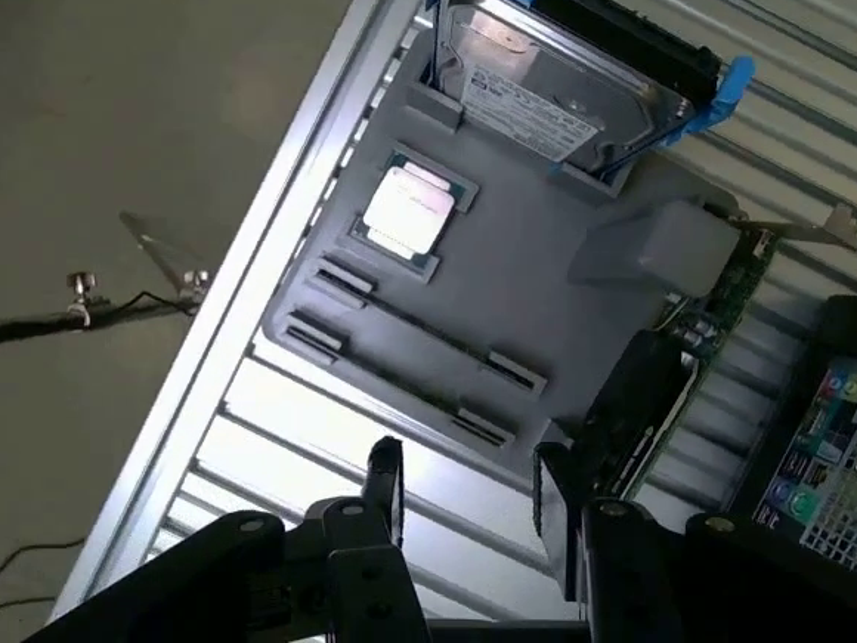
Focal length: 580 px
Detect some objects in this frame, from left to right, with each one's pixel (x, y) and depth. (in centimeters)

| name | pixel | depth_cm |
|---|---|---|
| silver CPU processor | [407, 213] | 32.7 |
| gray plastic tray | [494, 342] | 34.0 |

